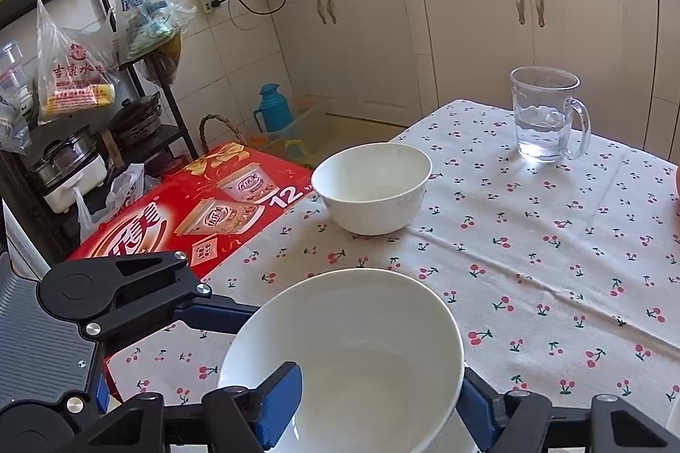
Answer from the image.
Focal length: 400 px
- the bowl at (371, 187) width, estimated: 0.10 m
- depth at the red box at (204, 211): 0.53 m
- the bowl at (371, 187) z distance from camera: 0.41 m
